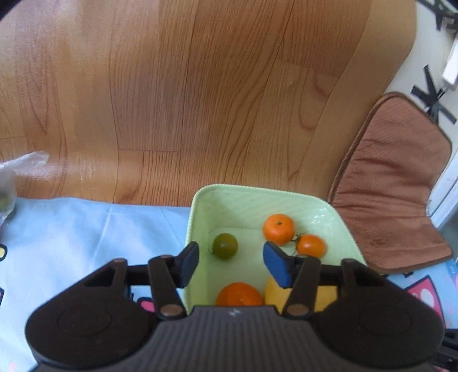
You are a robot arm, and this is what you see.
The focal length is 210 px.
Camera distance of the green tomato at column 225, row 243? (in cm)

21.8 centimeters

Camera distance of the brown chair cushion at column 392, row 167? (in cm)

31.0 centimeters

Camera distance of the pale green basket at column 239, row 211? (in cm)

25.2 centimeters

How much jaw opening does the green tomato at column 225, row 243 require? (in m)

0.027 meters

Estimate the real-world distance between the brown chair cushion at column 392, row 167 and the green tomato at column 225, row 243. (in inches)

12.9 inches

